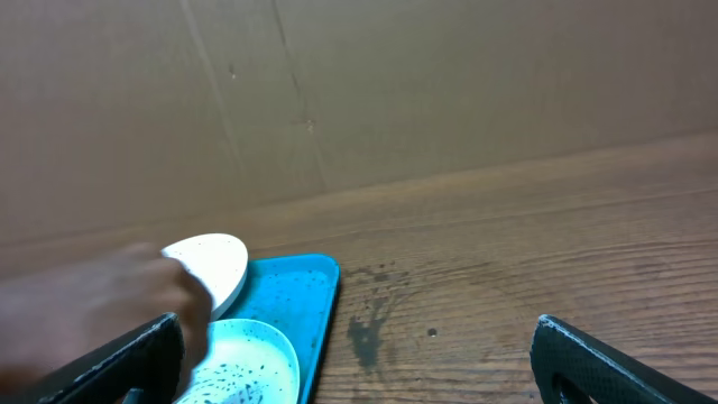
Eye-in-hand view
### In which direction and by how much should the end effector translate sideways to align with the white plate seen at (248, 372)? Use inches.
left: 3.7 inches

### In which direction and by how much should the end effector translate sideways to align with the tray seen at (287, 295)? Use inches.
left: 3.1 inches

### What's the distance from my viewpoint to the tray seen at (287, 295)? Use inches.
16.1 inches

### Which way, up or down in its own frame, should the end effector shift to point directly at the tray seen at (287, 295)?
down

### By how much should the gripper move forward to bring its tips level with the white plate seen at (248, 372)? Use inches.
6.1 inches

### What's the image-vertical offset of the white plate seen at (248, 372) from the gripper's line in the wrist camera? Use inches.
down: 7.8 inches

